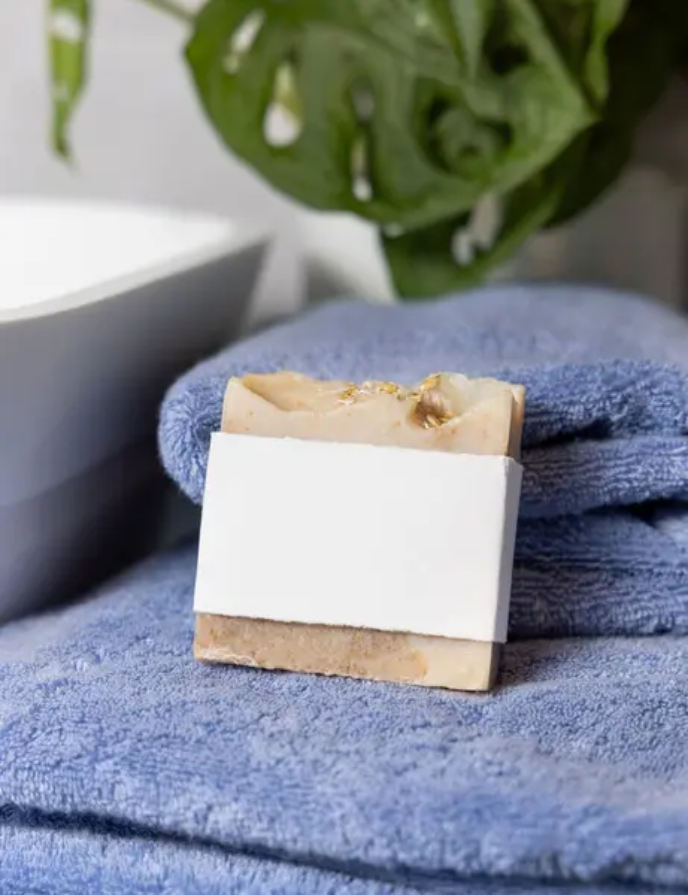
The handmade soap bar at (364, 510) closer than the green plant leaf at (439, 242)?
Yes.
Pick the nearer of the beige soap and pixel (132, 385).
The beige soap.
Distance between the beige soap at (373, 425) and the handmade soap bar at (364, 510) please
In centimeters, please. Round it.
Roughly 2cm.
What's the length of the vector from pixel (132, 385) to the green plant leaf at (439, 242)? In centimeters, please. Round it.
Roughly 16cm.
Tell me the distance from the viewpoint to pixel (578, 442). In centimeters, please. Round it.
Roughly 49cm.
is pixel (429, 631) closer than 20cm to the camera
No.
